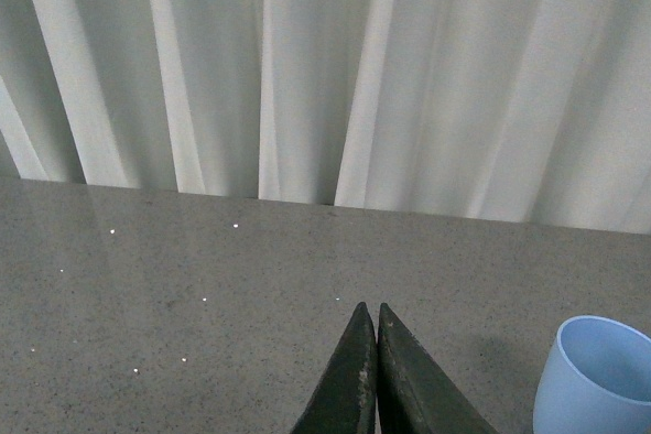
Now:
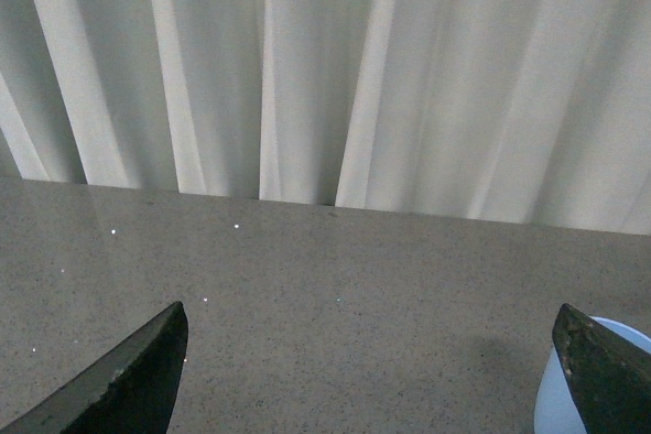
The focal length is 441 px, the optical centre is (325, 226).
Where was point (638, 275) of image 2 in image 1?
[637, 274]
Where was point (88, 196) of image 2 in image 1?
[87, 196]
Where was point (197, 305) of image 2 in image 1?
[196, 305]
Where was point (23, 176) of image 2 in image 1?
[22, 176]
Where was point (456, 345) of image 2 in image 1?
[455, 344]
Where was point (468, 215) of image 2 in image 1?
[468, 214]
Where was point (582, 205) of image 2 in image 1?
[581, 204]
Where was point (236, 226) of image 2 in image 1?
[235, 225]
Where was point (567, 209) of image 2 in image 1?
[567, 208]
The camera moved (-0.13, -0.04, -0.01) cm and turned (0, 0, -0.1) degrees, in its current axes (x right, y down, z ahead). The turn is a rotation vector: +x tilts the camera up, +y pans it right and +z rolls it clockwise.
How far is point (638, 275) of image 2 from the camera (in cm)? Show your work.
In image 1: (637, 274)
Lens distortion: small
With the camera's turn undone = (637, 274) rotated by (0, 0, 0.1) degrees = (637, 275)
Disparity in x = 637 - 638 = -1 px, too small to triangulate
Estimated depth ≈ 55.1 cm
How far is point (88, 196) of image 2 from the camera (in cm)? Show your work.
In image 1: (87, 196)
Lens distortion: small
With the camera's turn undone = (87, 196) rotated by (0, 0, 0.1) degrees = (87, 196)
Disparity in x = 87 - 88 = -1 px, too small to triangulate
Estimated depth ≈ 69.2 cm
